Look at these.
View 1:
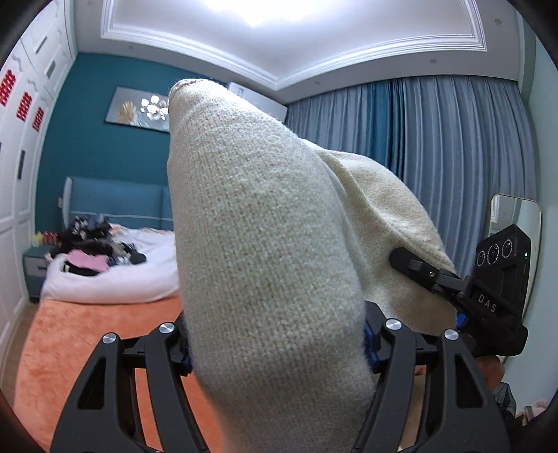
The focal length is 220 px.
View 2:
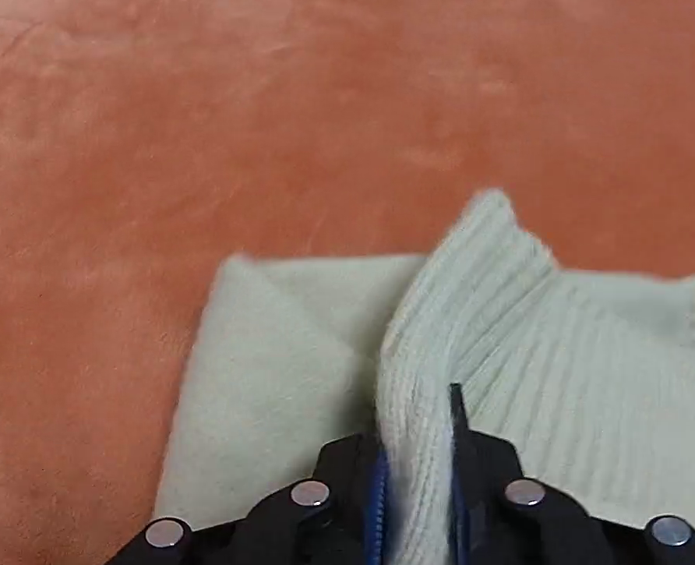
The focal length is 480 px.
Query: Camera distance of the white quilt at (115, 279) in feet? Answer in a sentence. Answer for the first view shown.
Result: The white quilt at (115, 279) appears at a camera distance of 2.7 feet.
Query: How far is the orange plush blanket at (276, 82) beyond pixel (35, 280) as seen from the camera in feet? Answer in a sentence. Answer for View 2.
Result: The depth of the orange plush blanket at (276, 82) minus the depth of pixel (35, 280) comes out to 0.2 feet.
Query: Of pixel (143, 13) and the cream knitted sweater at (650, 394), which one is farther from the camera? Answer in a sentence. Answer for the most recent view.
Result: Of the cream knitted sweater at (650, 394) and pixel (143, 13), the more remote from the camera is pixel (143, 13).
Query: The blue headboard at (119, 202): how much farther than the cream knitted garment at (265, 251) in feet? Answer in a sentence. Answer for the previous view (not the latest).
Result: The depth of the blue headboard at (119, 202) exceeds that of the cream knitted garment at (265, 251) by 4.6 feet.
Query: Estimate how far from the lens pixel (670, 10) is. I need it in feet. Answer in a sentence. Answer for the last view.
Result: The z-distance from the camera to pixel (670, 10) is 1.1 feet.
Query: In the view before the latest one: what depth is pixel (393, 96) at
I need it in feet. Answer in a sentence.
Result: The picture puts pixel (393, 96) at a depth of 4.7 feet.
